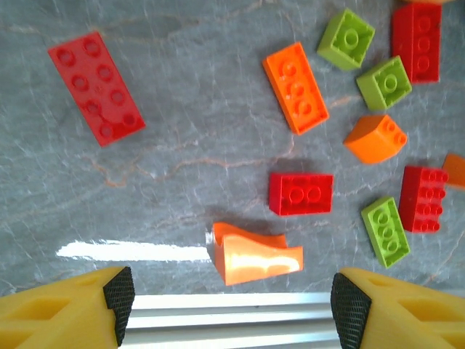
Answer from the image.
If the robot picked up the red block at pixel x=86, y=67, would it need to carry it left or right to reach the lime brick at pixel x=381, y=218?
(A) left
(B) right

(B)

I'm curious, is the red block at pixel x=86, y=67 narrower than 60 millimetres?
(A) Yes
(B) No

(A)

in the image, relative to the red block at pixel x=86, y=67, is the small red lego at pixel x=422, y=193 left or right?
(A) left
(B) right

(B)

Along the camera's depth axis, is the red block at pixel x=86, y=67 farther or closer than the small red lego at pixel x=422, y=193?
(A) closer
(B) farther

(A)

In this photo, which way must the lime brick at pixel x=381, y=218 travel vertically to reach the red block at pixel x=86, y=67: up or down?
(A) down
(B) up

(B)

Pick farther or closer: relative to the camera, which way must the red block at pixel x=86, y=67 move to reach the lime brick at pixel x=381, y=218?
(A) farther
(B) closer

(A)

